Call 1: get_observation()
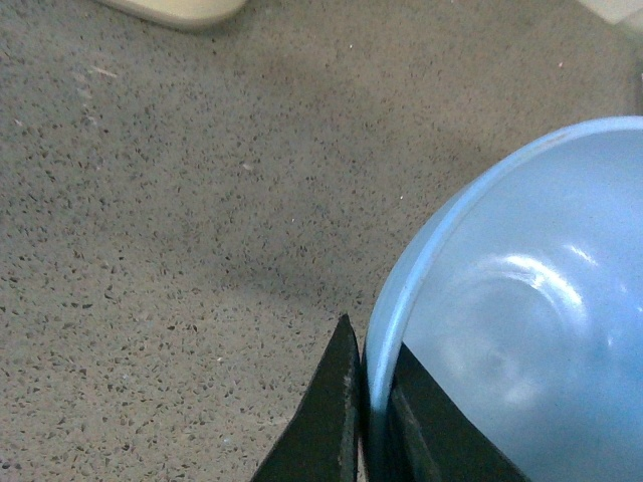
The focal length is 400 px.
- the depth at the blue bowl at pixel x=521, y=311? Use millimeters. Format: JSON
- {"value_mm": 145}
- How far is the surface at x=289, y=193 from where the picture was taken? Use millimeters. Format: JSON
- {"value_mm": 255}
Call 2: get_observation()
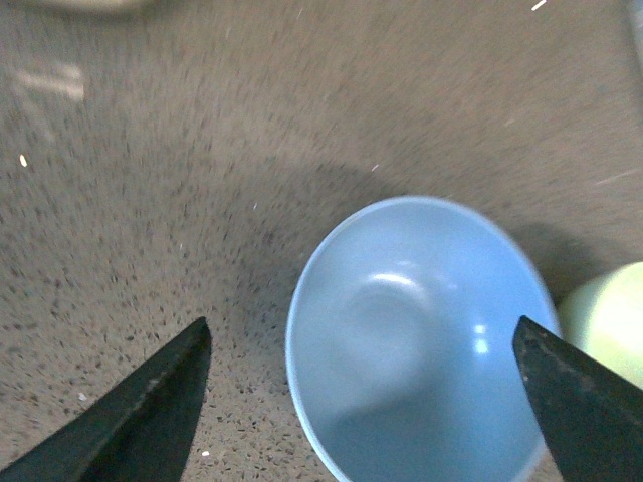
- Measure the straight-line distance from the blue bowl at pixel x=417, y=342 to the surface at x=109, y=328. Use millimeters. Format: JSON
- {"value_mm": 178}
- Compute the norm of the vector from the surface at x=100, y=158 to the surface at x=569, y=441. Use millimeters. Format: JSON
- {"value_mm": 261}
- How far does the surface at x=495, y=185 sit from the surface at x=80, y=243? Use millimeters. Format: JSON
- {"value_mm": 291}
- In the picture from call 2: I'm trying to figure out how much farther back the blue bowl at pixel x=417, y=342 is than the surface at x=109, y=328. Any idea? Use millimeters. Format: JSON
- {"value_mm": 39}
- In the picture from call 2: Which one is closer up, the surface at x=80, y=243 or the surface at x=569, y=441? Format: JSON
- {"value": "surface at x=569, y=441"}
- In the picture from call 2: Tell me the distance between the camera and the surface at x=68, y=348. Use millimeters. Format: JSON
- {"value_mm": 203}
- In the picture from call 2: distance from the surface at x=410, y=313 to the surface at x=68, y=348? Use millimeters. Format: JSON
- {"value_mm": 193}
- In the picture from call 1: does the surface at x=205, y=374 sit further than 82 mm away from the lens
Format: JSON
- {"value": true}
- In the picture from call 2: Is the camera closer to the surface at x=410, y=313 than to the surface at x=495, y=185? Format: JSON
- {"value": true}
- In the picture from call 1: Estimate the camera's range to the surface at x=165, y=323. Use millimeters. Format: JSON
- {"value_mm": 205}
